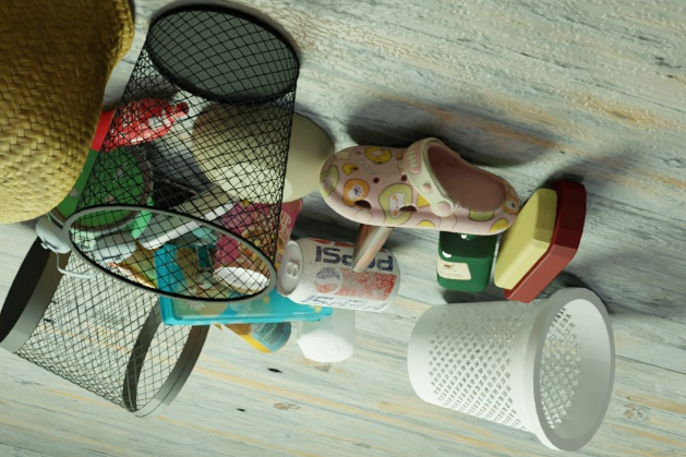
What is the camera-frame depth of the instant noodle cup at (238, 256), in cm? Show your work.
Opposite edges: (253, 204), (253, 295)
Real span across the line of sight ≈ 10.4 cm
Span in the image = 295 - 204 = 91 px
Focal length ≈ 1000 px
Depth = focal length * real span / span in the image = 1000 * 10.4 / 91 = 114.3 cm
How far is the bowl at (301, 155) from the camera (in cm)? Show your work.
Opposite edges: (190, 140), (332, 153)
Real span across the line of sight ≈ 14.8 cm
Span in the image = sqrt((332 - 190)^2 + (153 - 140)^2) = 143 px
Depth = focal length * real span / span in the image = 1000 * 14.8 / 143 = 103.5 cm
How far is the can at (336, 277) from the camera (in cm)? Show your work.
Opposite edges: (278, 268), (399, 284)
Real span across the line of sight ≈ 14.5 cm
Span in the image = sqrt((399 - 278)^2 + (284 - 268)^2) = 122 px
Depth = focal length * real span / span in the image = 1000 * 14.5 / 122 = 118.9 cm
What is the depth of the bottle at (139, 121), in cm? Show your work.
Opposite edges: (95, 132), (189, 108)
Real span across the line of sight ≈ 9.9 cm
Span in the image = sqrt((189 - 95)^2 + (132 - 108)^2) = 97 px
Depth = focal length * real span / span in the image = 1000 * 9.9 / 97 = 102.1 cm
